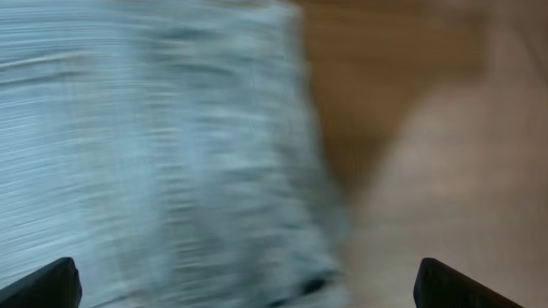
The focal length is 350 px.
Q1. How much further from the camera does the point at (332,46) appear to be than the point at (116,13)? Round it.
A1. Roughly 6 cm.

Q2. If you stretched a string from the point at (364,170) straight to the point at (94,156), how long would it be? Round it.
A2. 19 cm or so.

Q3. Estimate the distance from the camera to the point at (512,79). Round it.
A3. Roughly 34 cm.

